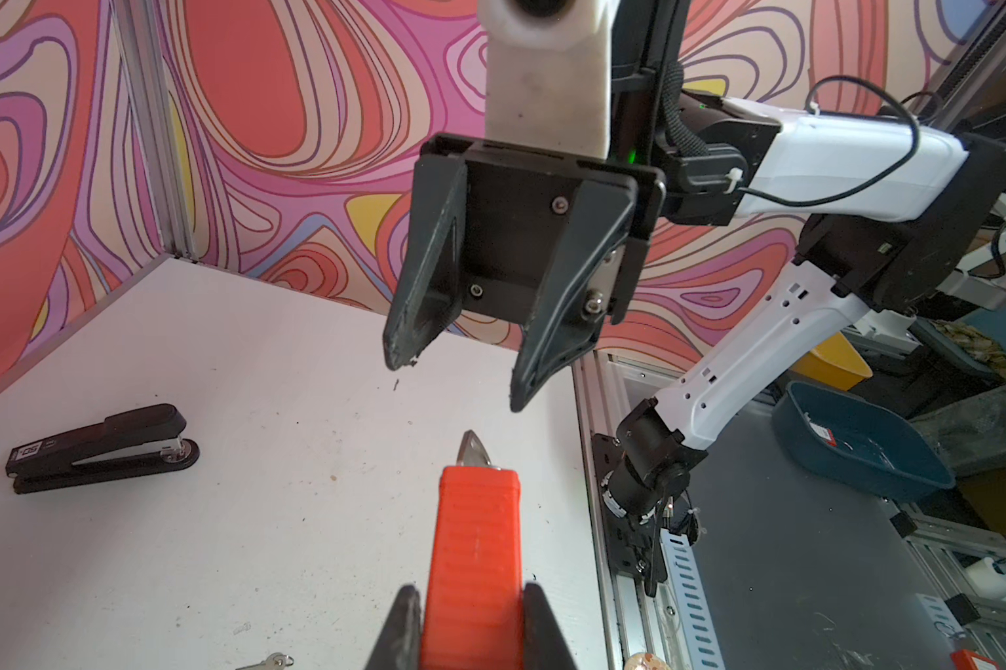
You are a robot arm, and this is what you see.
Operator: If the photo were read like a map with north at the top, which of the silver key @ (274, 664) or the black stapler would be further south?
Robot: the silver key
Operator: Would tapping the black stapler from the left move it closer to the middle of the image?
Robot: yes
